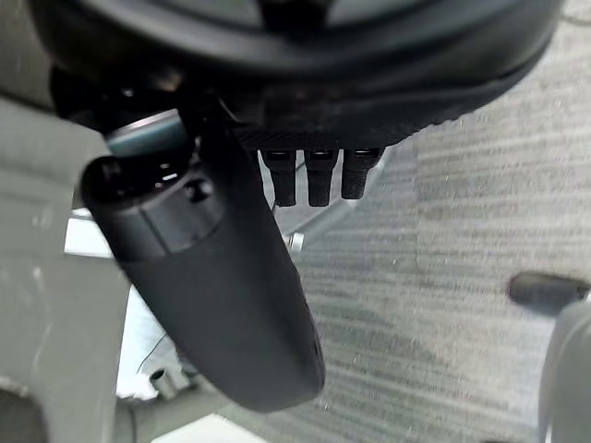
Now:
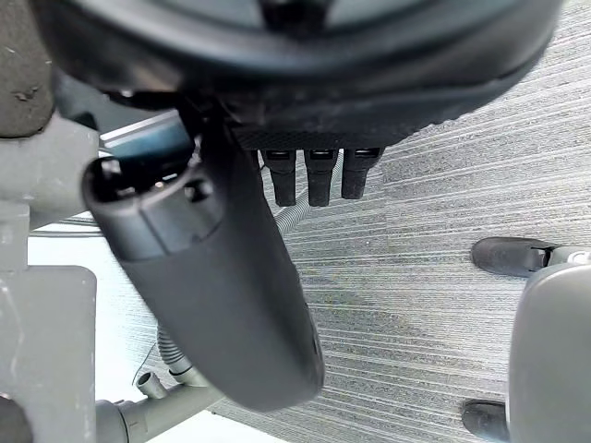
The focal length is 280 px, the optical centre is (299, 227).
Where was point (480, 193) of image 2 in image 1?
[524, 224]
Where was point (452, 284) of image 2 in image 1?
[483, 316]
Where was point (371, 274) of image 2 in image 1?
[395, 295]
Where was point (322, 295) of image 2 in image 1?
[340, 310]
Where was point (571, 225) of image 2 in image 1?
out of view
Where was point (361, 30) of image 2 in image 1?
on the gripper
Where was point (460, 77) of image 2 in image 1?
on the gripper
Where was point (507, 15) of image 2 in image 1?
on the gripper
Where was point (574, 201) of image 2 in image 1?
out of view
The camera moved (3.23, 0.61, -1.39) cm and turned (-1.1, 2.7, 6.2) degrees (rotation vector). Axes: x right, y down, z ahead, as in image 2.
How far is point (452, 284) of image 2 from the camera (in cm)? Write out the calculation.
In image 1: (483, 316)
Lens distortion: small
Without the rotation = (483, 316) rotated by (1.1, -2.7, -6.2) degrees = (472, 289)
Disparity in x = 472 - 452 = 20 px
Pixels from centre = 472 - 299 = 173 px
Depth = (focal length * move right - pixels from centre * move ahead) / disparity = (280 * 3.23 - 173 * (-1.39)) / 20 = (904.4 - (-240.47)) / 20 = 1144.87 / 20 = 57.2 cm
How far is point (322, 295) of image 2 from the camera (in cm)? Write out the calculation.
In image 1: (340, 310)
Lens distortion: small
Without the rotation = (340, 310) rotated by (1.1, -2.7, -6.2) degrees = (335, 300)
Disparity in x = 335 - 322 = 13 px
Pixels from centre = 335 - 299 = 36 px
Depth = (focal length * move right - pixels from centre * move ahead) / disparity = (280 * 3.23 - 36 * (-1.39)) / 13 = (904.4 - (-50.04)) / 13 = 954.44 / 13 = 73.4 cm
